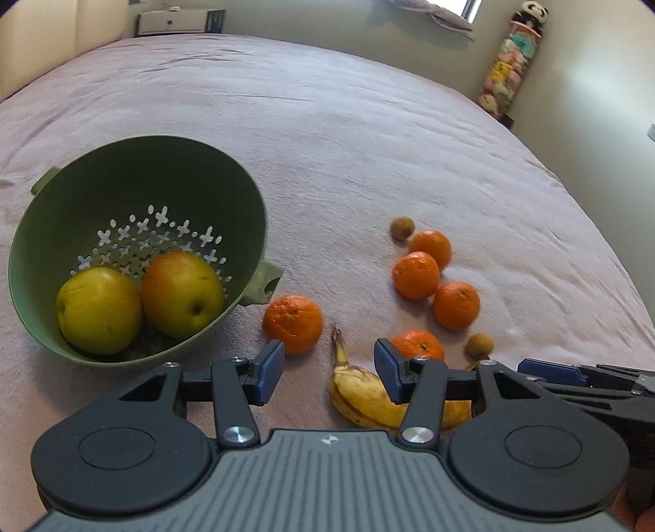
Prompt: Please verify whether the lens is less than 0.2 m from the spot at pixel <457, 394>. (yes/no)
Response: yes

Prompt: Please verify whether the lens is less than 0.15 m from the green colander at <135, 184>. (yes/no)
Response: no

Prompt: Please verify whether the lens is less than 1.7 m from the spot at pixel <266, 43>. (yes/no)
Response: yes

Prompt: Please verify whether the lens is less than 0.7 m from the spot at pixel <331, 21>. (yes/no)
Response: no

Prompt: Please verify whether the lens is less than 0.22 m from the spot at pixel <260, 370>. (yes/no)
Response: yes

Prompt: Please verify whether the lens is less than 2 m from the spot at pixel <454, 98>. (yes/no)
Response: yes

